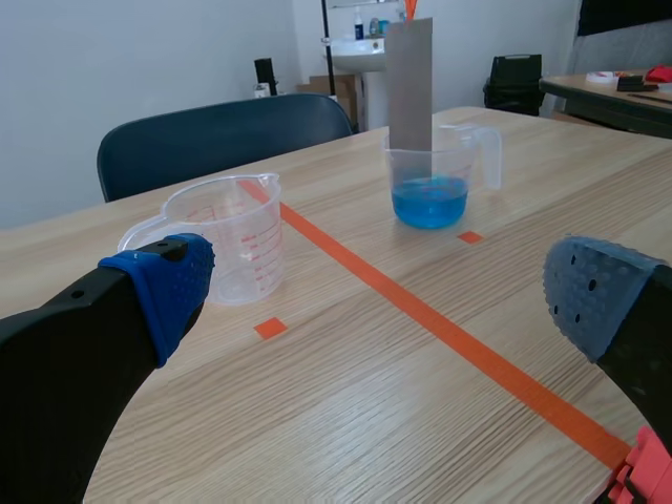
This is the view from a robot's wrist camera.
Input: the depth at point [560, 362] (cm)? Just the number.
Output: 26.3
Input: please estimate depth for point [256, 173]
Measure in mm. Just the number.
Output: 621
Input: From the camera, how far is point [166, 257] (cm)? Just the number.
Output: 9.1
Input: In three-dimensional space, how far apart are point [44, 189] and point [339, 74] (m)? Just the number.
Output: 1.759
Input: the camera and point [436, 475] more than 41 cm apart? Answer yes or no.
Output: no
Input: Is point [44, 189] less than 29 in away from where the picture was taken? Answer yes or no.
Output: no
